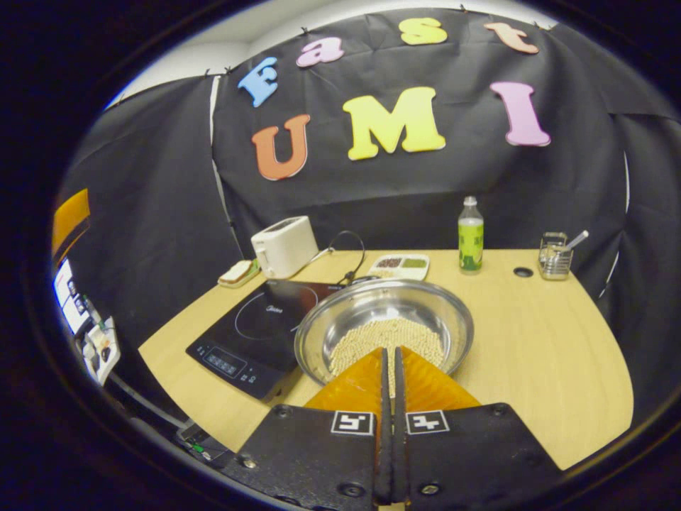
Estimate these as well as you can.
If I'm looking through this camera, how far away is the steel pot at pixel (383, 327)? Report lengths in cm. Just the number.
39.4

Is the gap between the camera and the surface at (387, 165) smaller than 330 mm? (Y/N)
N.

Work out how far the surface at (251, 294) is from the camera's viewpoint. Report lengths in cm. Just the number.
53.1

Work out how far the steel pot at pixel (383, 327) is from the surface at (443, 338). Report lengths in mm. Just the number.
113

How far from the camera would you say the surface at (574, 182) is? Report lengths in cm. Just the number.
44.0

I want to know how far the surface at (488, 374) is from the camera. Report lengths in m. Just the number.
0.236

